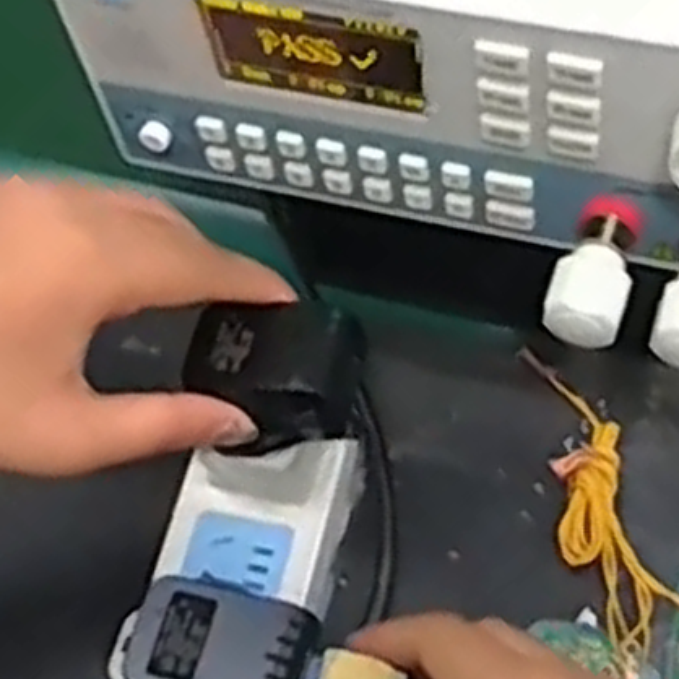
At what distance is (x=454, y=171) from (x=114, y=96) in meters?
0.109

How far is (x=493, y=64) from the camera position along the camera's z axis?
329mm

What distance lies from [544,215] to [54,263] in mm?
138

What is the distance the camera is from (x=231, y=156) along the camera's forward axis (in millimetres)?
404

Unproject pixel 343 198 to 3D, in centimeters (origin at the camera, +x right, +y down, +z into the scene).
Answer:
(0.2, -4.3, 40.0)

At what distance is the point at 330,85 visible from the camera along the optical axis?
368 mm

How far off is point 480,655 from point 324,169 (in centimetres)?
15.4

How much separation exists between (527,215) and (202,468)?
0.151 meters

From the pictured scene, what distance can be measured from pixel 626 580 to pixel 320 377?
142 mm

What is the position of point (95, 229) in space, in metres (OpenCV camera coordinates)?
(-0.064, -0.029, 0.347)

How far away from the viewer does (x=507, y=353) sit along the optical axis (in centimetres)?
49.3

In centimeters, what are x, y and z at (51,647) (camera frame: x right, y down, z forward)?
(-10.1, 10.8, 45.2)

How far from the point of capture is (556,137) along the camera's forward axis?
343mm

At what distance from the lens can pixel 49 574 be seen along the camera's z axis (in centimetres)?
46.3

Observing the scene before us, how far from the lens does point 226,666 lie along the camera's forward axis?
354 millimetres

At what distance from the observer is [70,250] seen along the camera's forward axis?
339 millimetres

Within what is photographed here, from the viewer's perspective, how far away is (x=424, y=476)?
0.471 metres

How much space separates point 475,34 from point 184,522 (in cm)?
19.9
